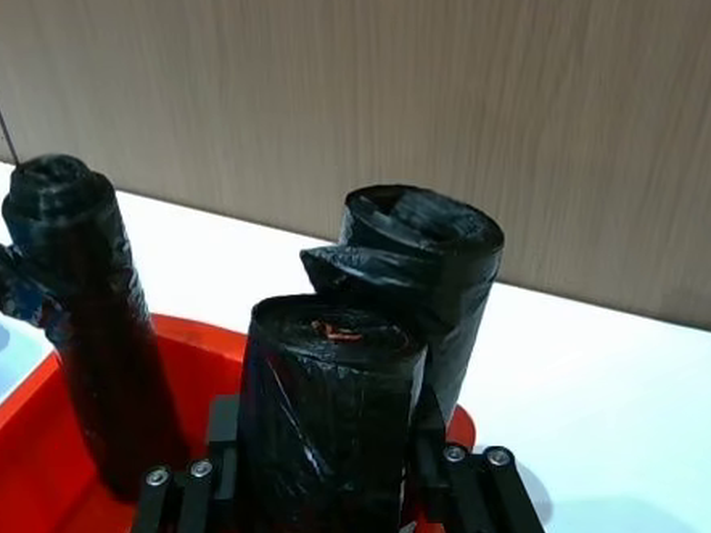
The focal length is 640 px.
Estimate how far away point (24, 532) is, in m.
0.26
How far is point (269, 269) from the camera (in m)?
0.43
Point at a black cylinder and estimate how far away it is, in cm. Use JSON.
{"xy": [66, 279], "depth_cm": 21.5}
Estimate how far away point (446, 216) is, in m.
0.18
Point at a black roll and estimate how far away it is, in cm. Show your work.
Location: (417, 255)
Opposite edges: (346, 197), (477, 328)
Apparent size = √((477 - 346)² + (328 - 197)²) = 185 px
True size ≈ 5.3 cm
Depth = focal length · true size / apparent size = 640 · 5.3 / 185 = 18.3 cm
